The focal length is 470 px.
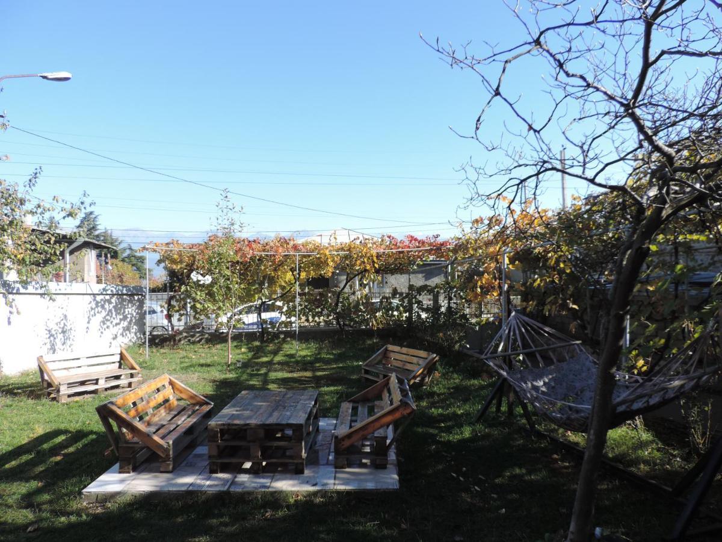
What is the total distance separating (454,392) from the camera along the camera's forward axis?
6789mm

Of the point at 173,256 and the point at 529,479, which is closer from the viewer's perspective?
the point at 529,479

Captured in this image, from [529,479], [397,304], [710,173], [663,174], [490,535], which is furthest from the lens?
[397,304]

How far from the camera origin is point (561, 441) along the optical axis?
4664mm

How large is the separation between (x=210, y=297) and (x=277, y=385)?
433cm

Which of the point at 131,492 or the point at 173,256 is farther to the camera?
the point at 173,256

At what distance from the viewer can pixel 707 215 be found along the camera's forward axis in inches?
140

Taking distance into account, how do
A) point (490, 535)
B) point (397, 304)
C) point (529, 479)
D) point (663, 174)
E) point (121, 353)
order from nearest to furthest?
point (663, 174) < point (490, 535) < point (529, 479) < point (121, 353) < point (397, 304)

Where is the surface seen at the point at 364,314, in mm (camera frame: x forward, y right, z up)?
(11898, 84, -1092)

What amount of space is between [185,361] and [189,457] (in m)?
5.49

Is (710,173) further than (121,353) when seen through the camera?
No

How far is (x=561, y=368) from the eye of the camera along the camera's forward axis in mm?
4910

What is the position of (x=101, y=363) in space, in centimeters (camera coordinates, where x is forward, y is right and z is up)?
(754, -418, -149)

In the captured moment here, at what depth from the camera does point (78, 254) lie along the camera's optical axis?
15.6 metres

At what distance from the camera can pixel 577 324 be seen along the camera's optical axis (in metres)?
6.40

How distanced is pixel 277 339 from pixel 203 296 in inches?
97.2

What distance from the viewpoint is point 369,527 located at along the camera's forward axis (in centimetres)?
329

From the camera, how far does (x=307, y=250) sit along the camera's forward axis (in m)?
11.8

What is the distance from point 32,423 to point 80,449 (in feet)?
4.35

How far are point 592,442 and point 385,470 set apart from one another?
2169 mm

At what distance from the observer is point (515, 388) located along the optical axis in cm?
417

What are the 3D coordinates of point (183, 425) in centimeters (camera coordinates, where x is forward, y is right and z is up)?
(452, -171, -149)

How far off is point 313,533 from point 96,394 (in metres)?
5.17
